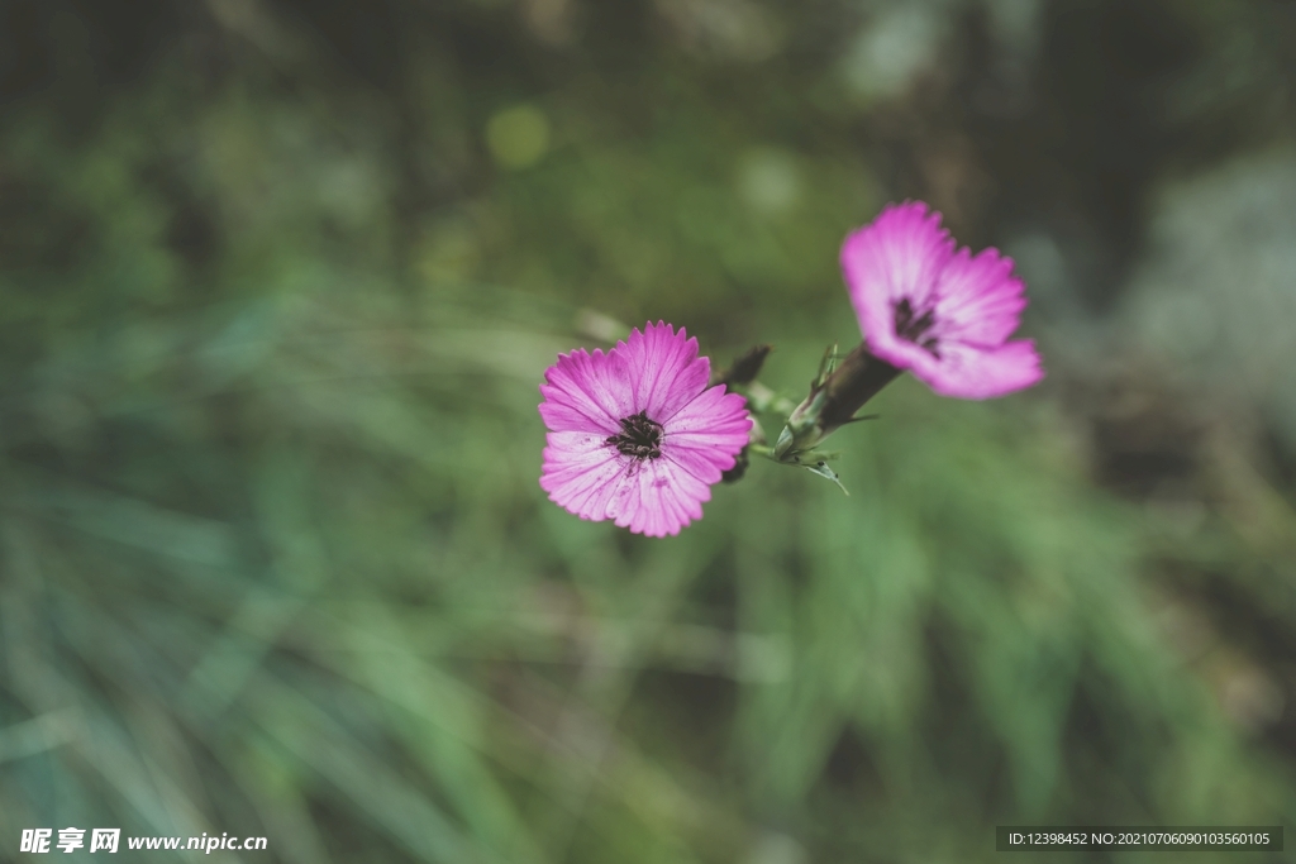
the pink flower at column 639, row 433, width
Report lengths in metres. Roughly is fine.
0.02 metres
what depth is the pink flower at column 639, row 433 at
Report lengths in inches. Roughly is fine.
4 inches
